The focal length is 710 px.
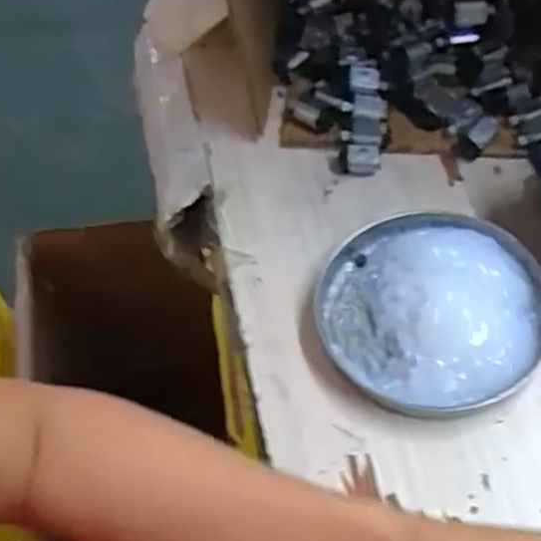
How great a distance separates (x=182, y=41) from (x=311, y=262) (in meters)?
0.215

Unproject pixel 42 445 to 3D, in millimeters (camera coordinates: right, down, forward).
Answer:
(-98, 78, 319)

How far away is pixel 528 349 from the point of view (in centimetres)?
40.9

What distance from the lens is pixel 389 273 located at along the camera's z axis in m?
0.454

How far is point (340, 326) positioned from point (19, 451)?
0.678 feet

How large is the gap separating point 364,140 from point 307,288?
0.406ft

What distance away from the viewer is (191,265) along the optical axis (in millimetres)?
558

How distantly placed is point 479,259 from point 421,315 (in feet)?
0.186

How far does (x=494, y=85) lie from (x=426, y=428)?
0.276m

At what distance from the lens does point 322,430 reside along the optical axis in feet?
1.350

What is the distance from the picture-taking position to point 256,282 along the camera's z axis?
1.561 ft

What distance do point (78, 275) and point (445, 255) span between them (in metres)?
0.586

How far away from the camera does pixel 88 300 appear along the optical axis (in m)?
0.925

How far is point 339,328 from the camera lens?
447 millimetres

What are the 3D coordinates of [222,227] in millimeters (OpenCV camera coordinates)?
(-30, -26, 516)

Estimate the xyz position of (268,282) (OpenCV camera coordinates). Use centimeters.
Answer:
(0.1, 1.0, 47.5)

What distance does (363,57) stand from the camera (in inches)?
21.39

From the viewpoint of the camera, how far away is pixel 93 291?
92.0 cm
